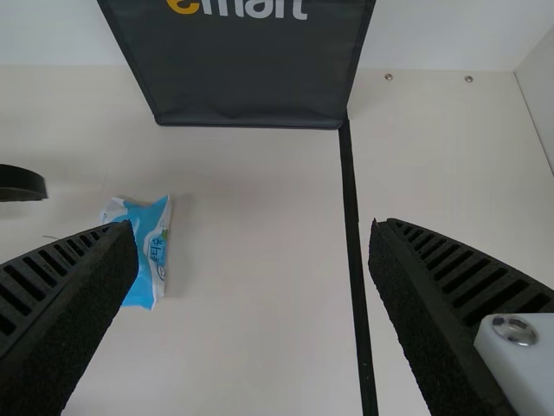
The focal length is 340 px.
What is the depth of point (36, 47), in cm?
55.5
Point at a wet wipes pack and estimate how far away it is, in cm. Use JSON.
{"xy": [149, 218], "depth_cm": 43.7}
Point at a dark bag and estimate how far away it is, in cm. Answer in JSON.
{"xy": [214, 62], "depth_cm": 43.4}
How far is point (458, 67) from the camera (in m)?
0.603
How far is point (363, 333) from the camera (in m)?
0.414
